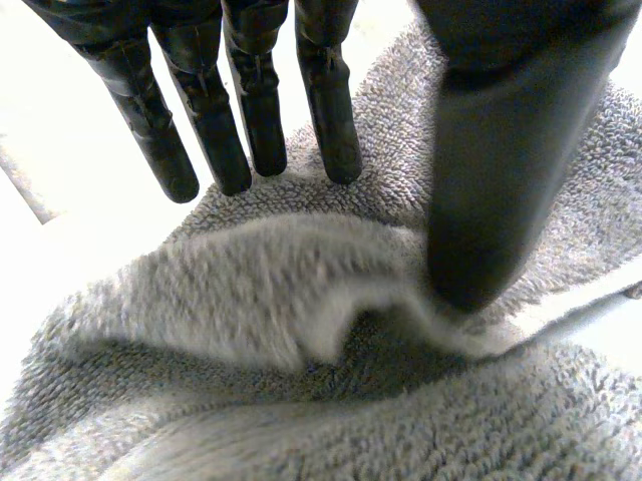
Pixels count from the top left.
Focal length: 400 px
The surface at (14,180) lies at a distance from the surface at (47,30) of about twenty-three centimetres.
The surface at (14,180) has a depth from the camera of fifty-nine centimetres.
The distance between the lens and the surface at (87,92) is fifty-seven centimetres.
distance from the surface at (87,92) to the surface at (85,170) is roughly twelve centimetres
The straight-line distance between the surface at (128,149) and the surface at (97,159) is five centimetres.
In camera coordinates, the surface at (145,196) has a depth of sixty centimetres.
